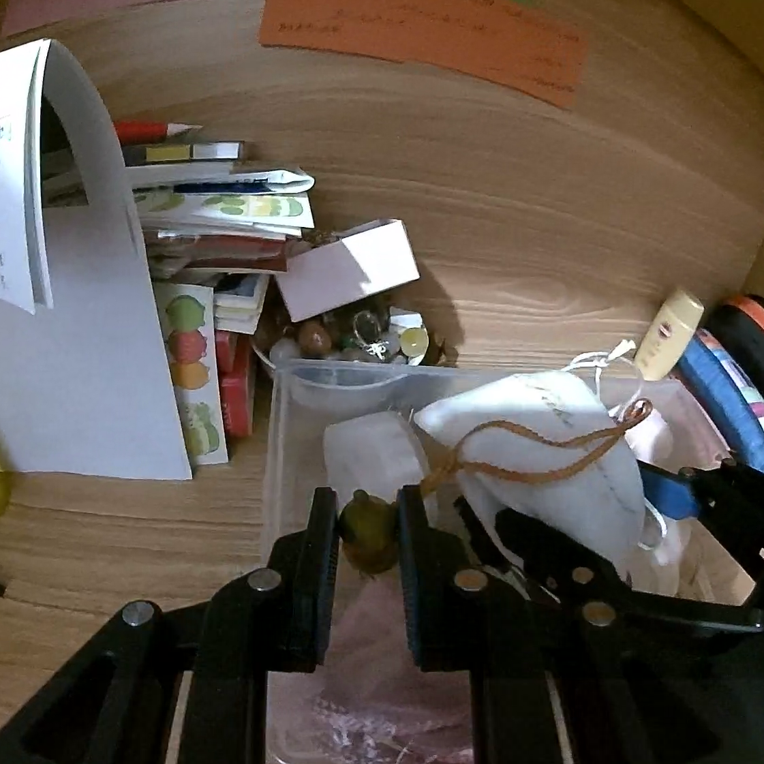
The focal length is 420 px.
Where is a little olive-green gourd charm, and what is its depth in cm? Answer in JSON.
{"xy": [368, 541], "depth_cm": 11.1}
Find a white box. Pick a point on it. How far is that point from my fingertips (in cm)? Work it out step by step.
Where the fingertips would meet: at (368, 503), depth: about 13.1 cm
White box: at (349, 270), depth: about 20.9 cm
Forward = object depth - fingertip depth = 20.9 - 13.1 = 7.8 cm
Right of the fingertips: about -1.0 cm
Down from the fingertips: about -9.8 cm
Distance = sqrt(forward^2 + right^2 + down^2) = sqrt(7.8^2 + (-1.0)^2 + (-9.8)^2) = 12.6 cm
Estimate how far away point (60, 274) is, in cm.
12.4
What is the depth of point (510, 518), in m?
0.141
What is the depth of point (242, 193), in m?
0.167
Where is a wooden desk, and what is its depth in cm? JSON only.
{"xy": [97, 539], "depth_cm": 17.8}
